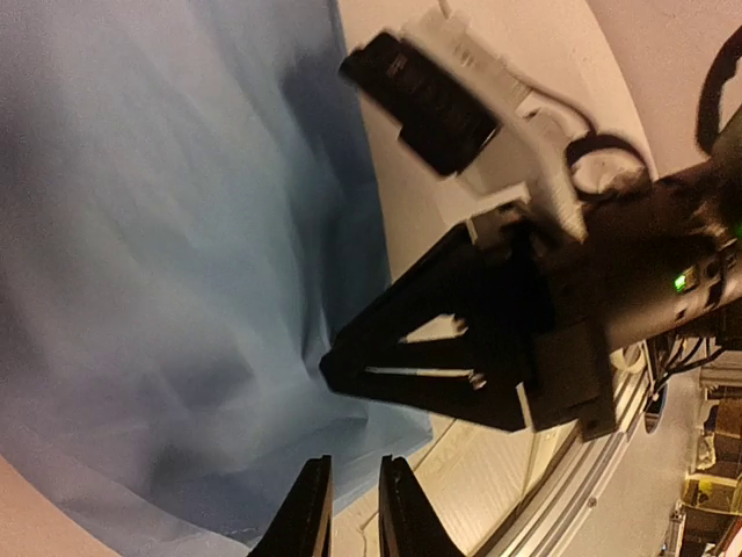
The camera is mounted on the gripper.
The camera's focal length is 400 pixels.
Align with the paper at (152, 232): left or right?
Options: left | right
left
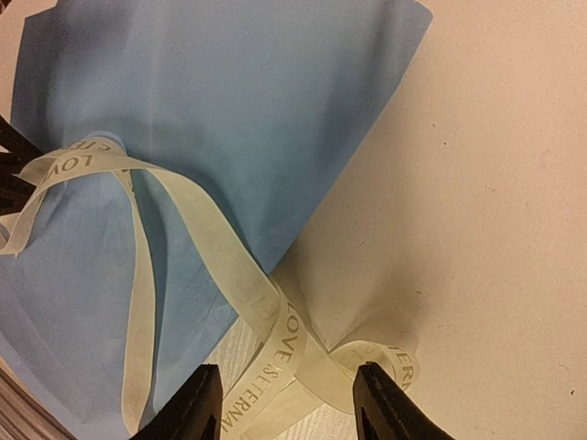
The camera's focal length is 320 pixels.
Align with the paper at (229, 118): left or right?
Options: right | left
left
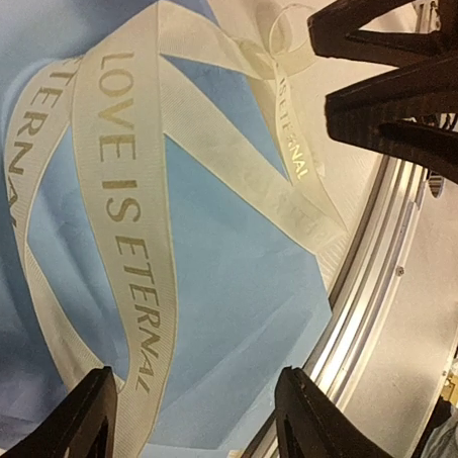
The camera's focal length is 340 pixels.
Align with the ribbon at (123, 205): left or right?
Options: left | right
left
